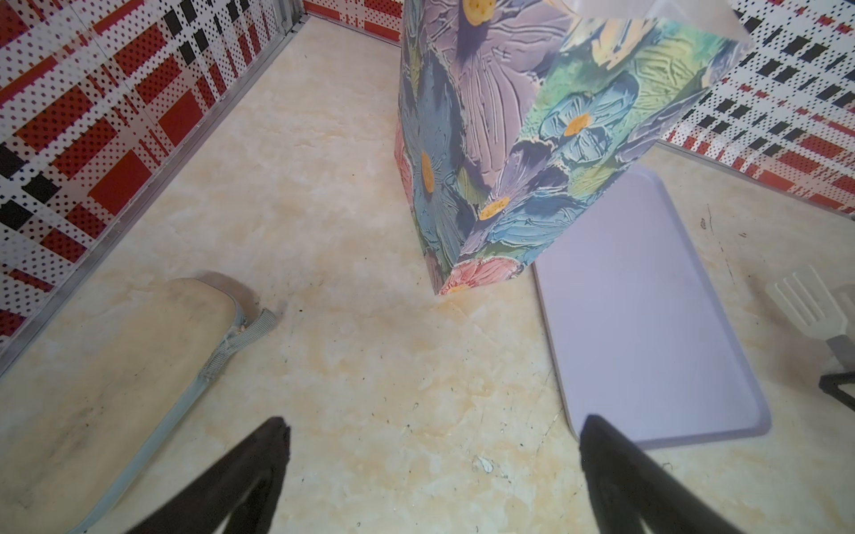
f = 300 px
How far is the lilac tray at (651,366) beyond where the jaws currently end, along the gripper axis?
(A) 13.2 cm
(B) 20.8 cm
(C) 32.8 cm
(B)

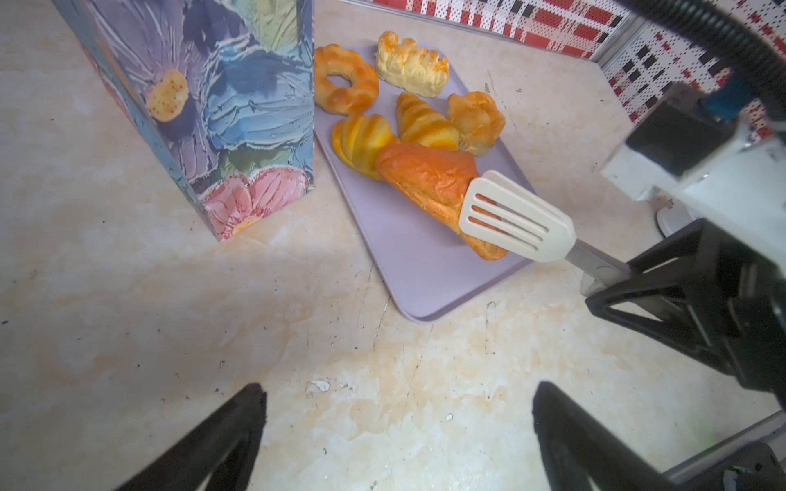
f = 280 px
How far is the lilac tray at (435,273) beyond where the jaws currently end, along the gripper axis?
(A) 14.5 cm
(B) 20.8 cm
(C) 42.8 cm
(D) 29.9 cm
(B)

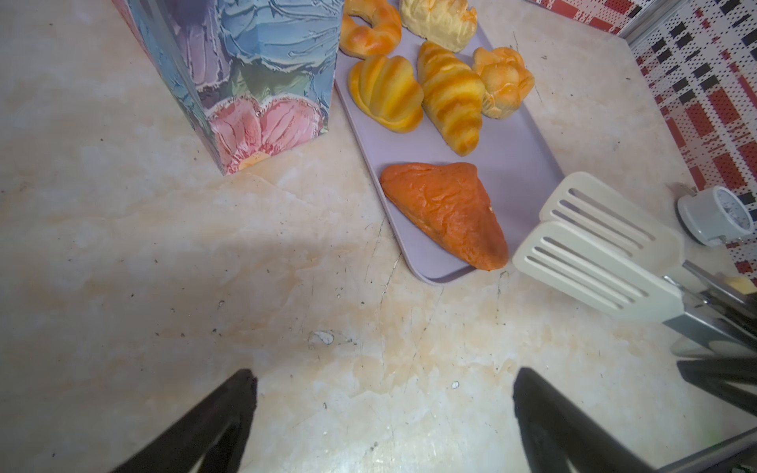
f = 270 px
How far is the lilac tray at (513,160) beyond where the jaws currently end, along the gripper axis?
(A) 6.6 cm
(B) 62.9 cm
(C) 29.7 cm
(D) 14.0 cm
(C)

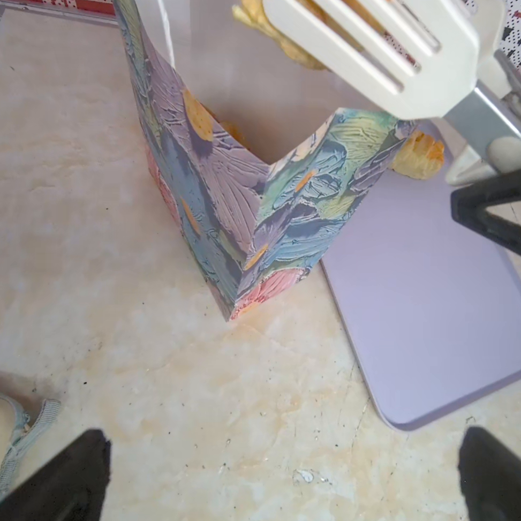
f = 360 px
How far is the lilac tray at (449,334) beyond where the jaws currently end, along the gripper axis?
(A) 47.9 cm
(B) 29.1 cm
(B)

